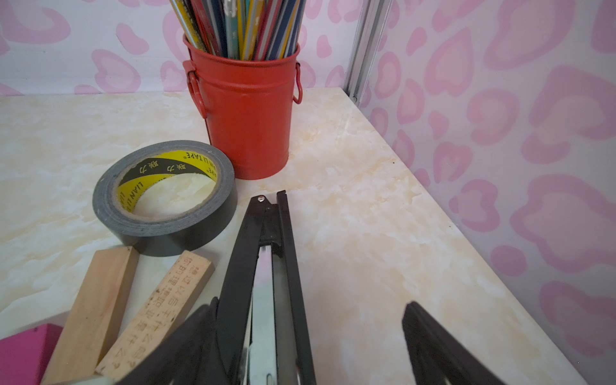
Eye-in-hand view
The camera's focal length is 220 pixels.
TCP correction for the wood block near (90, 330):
13.6 cm left and 4.5 cm down
